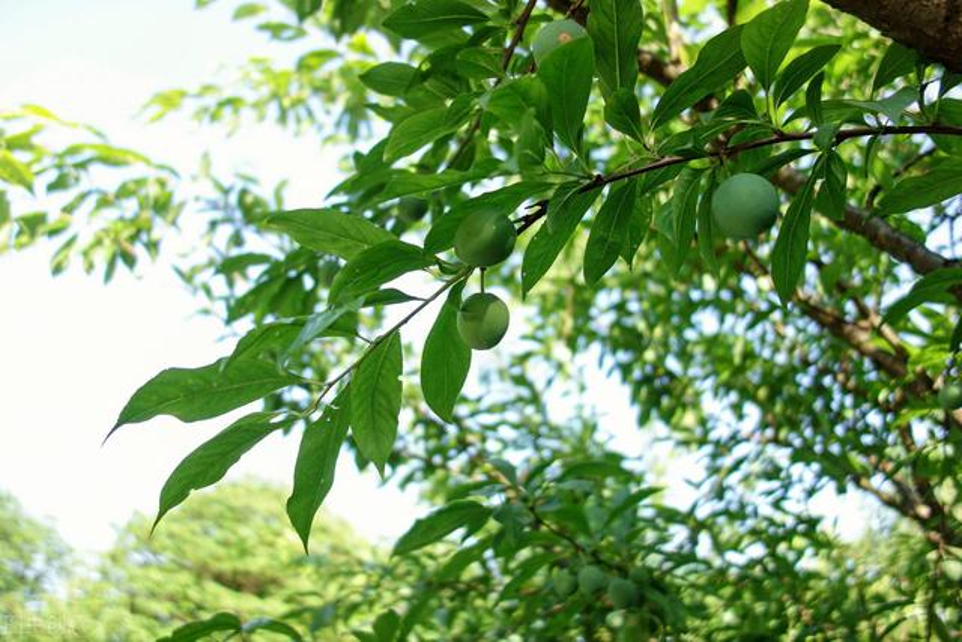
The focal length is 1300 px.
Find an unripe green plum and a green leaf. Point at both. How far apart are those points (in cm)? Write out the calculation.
Unripe green plum: at (744, 206), depth ~ 61.5 cm
Green leaf: at (203, 391), depth ~ 66.1 cm
Offset across the image ~ 28.0 cm
Depth offset = 66.1 - 61.5 = 4.6 cm
Total distance = sqrt(offset across the image**2 + depth offset**2) = sqrt(28.0**2 + 4.6**2) = 28.4 cm
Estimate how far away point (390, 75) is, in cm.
82.3
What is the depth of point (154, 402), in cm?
64.4
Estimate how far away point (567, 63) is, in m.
0.583
